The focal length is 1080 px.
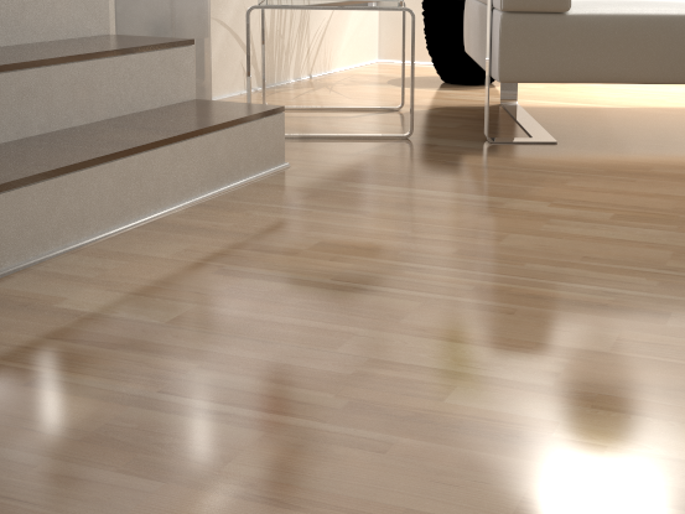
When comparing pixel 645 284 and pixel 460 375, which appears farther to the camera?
pixel 645 284

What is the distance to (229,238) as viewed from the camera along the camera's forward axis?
6.74 feet

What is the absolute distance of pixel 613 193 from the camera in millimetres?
2395

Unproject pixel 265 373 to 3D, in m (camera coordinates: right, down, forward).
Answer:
(-0.10, 0.15, 1.43)

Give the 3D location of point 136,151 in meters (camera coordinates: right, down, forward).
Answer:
(-0.39, -0.21, 2.13)

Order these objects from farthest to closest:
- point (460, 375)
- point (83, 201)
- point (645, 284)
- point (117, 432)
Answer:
point (83, 201)
point (645, 284)
point (460, 375)
point (117, 432)

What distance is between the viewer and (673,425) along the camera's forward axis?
1.26m

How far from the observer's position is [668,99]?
3.84m

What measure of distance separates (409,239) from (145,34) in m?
1.28

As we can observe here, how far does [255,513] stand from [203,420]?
226 mm

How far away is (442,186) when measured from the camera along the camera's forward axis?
97.2 inches

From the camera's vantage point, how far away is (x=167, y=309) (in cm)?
168

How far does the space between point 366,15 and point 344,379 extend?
142 inches

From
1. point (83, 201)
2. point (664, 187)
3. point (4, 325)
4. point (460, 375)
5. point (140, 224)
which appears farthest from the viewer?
point (664, 187)

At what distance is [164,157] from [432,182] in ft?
2.09

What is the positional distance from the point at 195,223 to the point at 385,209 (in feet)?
1.28

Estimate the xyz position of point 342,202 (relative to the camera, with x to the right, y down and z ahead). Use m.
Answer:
(0.00, -0.12, 2.32)

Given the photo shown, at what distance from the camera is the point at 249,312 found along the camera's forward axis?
1656 millimetres

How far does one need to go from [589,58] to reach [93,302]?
1.59 m

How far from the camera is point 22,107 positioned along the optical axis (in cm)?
220

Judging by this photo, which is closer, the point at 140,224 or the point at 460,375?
the point at 460,375

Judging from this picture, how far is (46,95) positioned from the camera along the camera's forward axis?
2.25 m

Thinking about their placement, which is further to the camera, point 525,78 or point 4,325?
point 525,78
